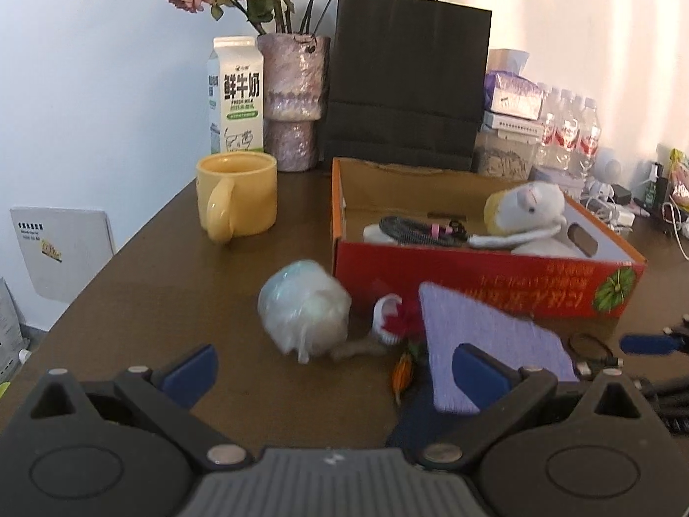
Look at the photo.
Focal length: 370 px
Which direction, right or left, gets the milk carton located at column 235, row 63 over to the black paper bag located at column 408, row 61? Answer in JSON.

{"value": "right"}

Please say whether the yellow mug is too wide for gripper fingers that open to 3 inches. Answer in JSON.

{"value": true}

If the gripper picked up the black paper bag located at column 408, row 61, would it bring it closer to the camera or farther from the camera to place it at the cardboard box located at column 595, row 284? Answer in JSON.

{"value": "closer"}

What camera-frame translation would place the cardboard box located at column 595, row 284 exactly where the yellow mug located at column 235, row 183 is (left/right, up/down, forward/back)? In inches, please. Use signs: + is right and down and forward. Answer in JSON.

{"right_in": -14.1, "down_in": -4.1, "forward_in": 3.4}

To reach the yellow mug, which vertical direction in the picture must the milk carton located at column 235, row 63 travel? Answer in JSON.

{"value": "down"}

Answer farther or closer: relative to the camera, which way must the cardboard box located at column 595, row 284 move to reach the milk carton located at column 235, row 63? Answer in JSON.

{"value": "farther"}

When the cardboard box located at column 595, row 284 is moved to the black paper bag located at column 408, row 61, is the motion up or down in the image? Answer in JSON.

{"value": "up"}

